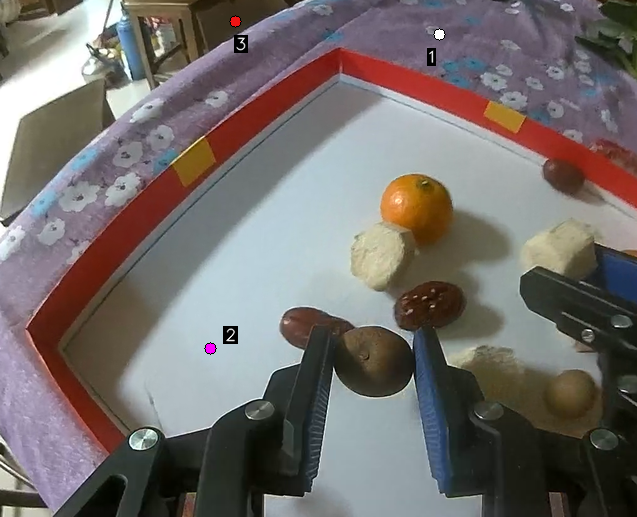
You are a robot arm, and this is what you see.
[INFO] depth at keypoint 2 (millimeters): 160
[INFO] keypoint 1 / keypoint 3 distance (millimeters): 1110
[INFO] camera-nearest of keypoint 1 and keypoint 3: keypoint 1
